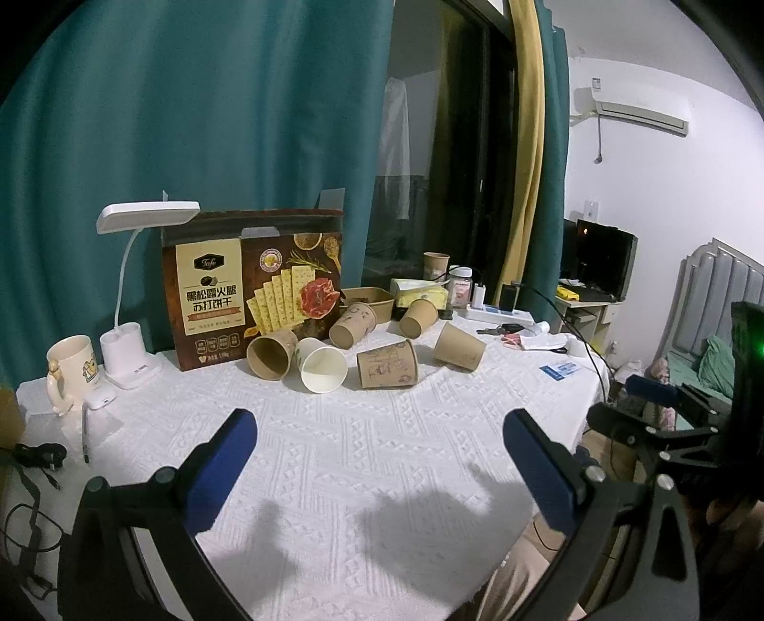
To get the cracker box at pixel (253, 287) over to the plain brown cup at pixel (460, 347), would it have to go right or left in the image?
right
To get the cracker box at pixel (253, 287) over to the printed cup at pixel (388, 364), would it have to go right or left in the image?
right
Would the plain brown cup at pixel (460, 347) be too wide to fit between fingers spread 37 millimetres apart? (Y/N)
Y
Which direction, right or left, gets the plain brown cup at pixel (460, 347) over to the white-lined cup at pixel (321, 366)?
left
